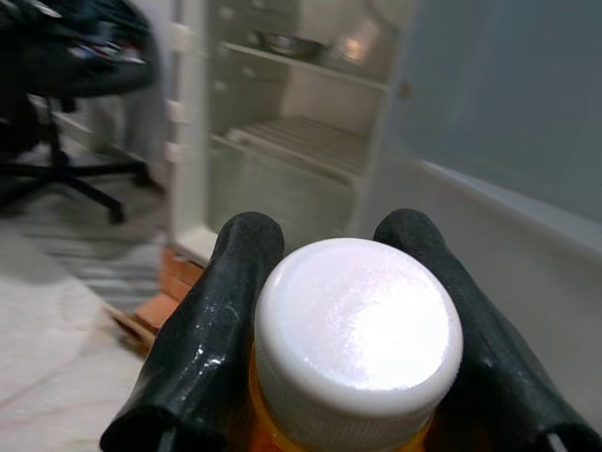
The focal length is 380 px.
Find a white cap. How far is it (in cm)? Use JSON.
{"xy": [358, 331], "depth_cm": 5.6}
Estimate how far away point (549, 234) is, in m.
0.276
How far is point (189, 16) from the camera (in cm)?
62.0
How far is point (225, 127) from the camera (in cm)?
79.6
